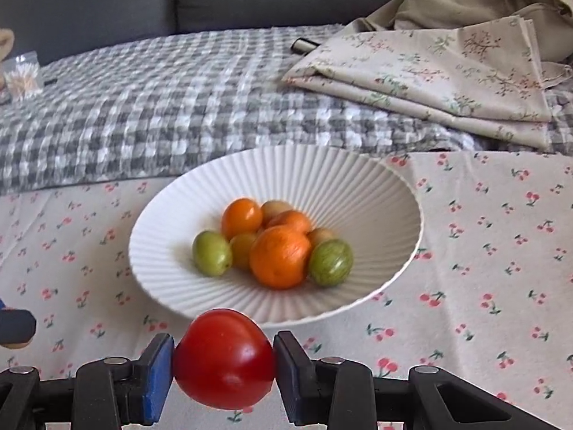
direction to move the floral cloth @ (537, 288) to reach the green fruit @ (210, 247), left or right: left
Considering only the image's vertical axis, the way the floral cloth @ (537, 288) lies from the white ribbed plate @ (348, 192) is down.
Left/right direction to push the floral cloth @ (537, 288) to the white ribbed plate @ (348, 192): left.
